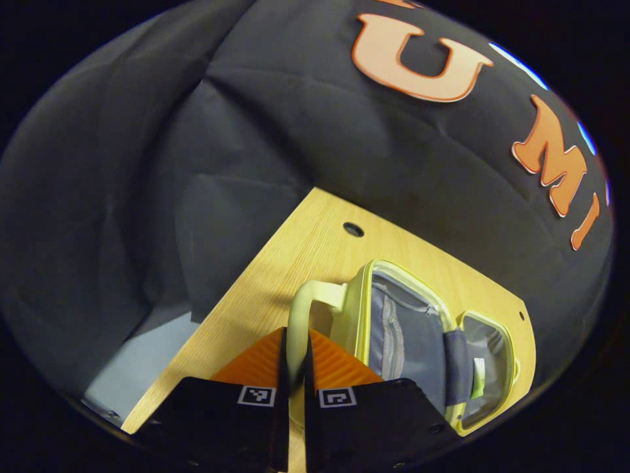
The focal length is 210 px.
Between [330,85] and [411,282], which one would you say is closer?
[411,282]

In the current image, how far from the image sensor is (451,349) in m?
0.22

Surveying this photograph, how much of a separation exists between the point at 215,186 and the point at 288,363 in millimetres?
564

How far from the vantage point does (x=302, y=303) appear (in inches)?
6.10

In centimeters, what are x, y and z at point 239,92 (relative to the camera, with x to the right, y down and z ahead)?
(-17.5, -41.0, 38.1)

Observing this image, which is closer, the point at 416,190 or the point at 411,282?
the point at 411,282

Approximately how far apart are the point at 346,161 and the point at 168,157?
18.47 inches

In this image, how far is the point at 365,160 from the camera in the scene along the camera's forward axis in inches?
19.88

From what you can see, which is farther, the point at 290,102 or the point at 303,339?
the point at 290,102

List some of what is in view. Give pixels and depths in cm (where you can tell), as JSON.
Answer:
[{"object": "wooden table", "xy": [285, 263], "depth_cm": 33.8}, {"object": "grey hinge strip", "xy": [456, 364]}, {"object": "zipped pocket", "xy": [397, 328], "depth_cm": 24.5}]

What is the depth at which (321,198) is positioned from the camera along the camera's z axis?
1.942 feet

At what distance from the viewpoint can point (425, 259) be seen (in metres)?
0.54

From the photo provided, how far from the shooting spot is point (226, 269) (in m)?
0.72

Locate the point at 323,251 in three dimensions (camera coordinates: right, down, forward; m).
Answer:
(0.018, 0.033, 0.408)

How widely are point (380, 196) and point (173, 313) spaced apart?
0.94 meters

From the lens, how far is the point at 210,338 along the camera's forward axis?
0.611ft

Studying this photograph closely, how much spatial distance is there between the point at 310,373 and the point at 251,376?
29mm

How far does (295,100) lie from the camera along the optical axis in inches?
16.16
